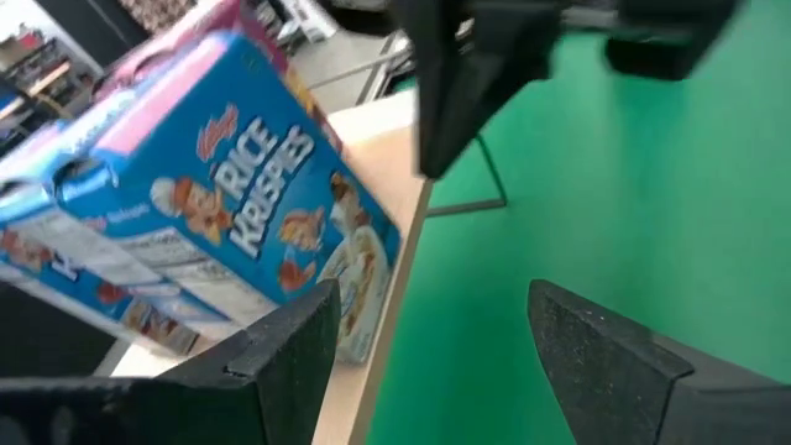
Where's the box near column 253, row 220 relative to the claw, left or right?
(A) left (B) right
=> (A)
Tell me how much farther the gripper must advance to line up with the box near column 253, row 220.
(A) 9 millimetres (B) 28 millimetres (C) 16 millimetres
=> (B)
